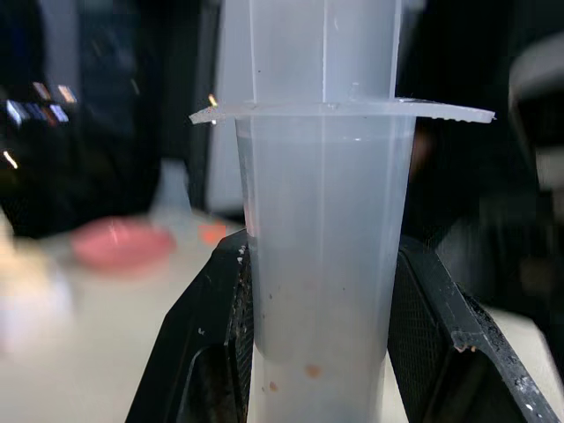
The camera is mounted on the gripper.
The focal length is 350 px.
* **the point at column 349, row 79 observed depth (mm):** 66
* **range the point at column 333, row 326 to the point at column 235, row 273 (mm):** 24
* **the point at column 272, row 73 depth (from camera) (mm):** 68
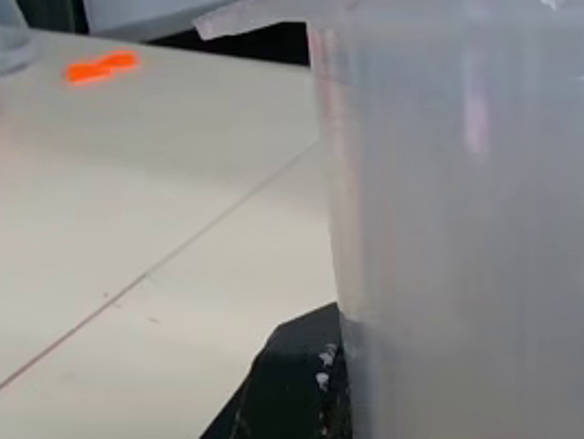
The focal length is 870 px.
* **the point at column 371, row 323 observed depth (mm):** 75
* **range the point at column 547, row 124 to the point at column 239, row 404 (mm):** 35
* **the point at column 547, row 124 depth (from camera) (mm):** 63
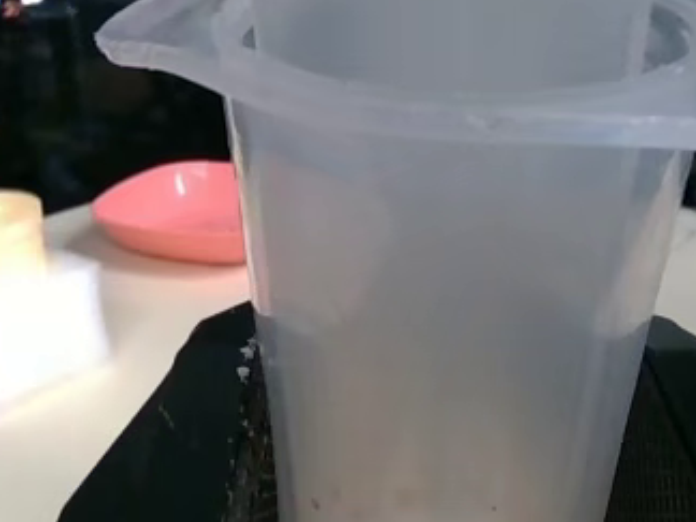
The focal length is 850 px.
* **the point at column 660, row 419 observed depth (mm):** 70
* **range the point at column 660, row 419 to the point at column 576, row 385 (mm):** 8
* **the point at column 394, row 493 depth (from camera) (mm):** 73
